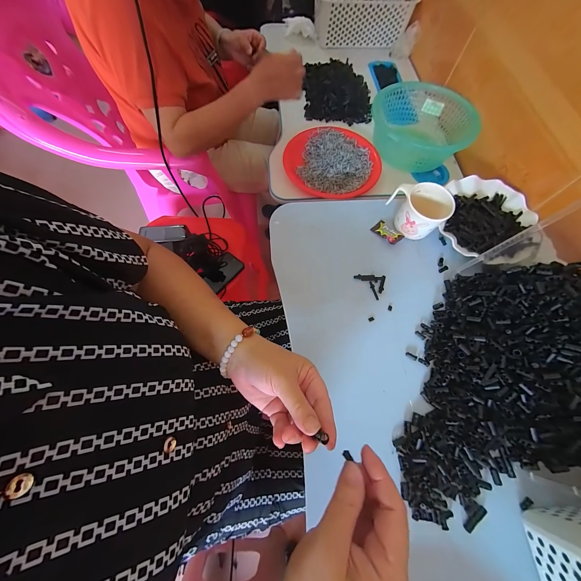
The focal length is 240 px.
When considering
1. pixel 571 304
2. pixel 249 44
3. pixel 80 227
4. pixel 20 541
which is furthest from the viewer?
pixel 249 44

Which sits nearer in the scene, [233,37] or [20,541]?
[20,541]

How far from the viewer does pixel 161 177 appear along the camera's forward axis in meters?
0.819

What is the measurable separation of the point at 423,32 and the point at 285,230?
0.811 m

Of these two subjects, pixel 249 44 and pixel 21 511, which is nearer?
pixel 21 511

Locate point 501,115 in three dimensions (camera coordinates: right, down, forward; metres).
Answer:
(0.463, -0.384, 0.537)

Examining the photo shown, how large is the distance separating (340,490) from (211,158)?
894 mm

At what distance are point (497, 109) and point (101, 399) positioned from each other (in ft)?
2.835

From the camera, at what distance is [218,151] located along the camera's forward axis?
2.674 feet

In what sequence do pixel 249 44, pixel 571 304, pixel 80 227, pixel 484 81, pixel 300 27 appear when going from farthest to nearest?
pixel 300 27
pixel 249 44
pixel 484 81
pixel 571 304
pixel 80 227

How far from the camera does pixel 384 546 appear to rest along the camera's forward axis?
16.5 centimetres

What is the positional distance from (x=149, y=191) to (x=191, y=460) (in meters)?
0.981

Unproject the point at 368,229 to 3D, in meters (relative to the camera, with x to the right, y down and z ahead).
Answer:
(0.147, -0.115, 0.459)

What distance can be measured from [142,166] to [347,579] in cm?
83.7

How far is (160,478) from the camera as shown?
19.7 cm

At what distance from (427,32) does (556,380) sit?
0.972 metres

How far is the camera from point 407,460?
0.324m

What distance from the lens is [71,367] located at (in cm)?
16.8

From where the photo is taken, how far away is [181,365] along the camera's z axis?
0.238 meters

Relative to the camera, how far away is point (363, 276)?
424 mm

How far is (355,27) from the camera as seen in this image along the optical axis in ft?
2.486

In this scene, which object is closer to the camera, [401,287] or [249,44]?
[401,287]

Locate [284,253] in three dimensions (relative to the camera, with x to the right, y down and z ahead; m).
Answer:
(-0.011, -0.068, 0.445)
